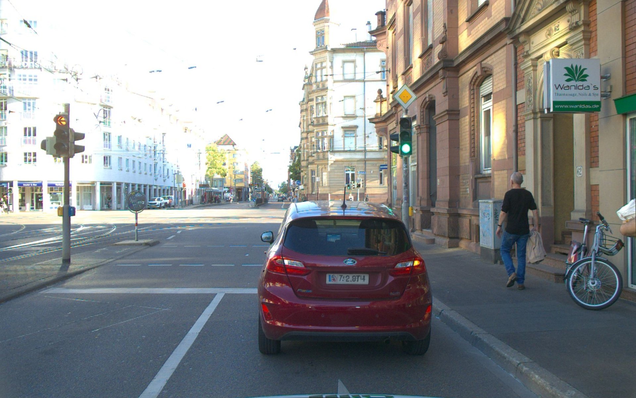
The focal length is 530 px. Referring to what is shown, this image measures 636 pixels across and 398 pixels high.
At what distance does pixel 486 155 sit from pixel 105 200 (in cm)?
6851

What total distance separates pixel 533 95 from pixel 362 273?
22.8ft

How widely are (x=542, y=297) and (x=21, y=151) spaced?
65.5 meters

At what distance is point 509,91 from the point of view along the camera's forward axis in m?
11.3

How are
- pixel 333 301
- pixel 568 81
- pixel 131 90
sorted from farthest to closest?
pixel 131 90, pixel 568 81, pixel 333 301

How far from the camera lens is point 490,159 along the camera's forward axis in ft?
43.8

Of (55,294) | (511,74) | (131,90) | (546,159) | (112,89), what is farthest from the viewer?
(131,90)

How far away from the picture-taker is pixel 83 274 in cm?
1053

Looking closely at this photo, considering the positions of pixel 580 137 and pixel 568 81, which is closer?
pixel 568 81

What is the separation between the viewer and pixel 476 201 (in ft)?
44.1

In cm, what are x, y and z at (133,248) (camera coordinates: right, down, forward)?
(-542, 144, 1528)

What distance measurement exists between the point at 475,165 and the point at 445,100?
2209 millimetres

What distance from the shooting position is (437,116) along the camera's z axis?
600 inches

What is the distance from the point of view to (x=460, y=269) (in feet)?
34.8

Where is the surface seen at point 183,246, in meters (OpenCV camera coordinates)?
(-4.25, 1.46, 16.24)

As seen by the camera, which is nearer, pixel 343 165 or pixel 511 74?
pixel 511 74

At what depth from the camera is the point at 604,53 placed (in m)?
7.70

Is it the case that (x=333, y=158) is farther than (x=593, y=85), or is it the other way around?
(x=333, y=158)

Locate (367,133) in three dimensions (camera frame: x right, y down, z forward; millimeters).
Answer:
(5204, -6890, 62350)

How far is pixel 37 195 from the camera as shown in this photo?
2511 inches

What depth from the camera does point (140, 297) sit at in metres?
8.18

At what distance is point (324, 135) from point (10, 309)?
56.5 metres

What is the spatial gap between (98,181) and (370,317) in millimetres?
67374
